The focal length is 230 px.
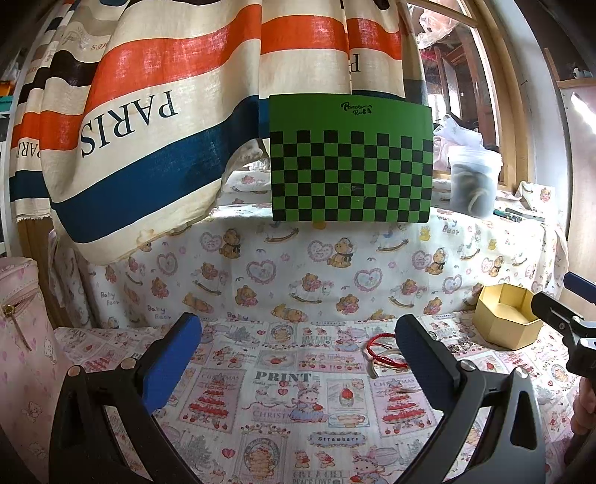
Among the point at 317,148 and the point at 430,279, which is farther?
the point at 430,279

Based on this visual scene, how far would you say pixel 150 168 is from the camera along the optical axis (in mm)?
203

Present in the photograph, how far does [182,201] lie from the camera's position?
0.795ft

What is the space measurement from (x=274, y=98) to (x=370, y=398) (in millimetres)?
299

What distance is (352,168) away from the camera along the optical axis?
0.694 feet

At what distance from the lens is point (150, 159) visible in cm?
19.9

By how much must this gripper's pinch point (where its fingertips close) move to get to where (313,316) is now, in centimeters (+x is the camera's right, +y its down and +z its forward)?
(2.2, 5.5, 16.4)

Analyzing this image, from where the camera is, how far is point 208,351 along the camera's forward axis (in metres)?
0.23

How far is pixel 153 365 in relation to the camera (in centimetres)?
6.2

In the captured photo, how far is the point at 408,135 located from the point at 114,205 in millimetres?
324

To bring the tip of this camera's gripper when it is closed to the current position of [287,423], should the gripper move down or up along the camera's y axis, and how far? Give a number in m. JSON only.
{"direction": "down", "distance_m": 0.110}

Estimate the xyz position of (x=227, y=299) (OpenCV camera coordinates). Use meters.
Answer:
(-0.093, 0.069, 0.293)

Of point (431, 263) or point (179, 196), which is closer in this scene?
point (179, 196)

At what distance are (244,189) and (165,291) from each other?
19.8 centimetres

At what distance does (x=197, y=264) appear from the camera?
0.28 metres

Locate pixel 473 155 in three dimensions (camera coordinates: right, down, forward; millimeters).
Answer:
(250, -132, 231)

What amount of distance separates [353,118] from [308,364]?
0.25 metres

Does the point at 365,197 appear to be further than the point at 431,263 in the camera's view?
No

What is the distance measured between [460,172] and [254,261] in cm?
32.2

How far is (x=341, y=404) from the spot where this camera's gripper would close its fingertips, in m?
0.12

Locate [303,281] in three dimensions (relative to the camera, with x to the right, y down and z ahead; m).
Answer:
(0.008, 0.040, 0.278)

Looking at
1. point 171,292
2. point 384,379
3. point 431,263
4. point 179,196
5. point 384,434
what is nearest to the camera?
point 384,434

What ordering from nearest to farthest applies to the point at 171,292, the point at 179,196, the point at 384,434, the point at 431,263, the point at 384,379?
the point at 384,434
the point at 384,379
the point at 179,196
the point at 431,263
the point at 171,292

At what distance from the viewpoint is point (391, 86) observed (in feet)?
0.87

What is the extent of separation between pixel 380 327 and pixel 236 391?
19.3 cm

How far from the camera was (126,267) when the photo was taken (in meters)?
0.28

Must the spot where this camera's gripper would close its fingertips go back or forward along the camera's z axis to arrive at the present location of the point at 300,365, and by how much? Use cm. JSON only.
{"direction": "forward", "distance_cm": 8.6}
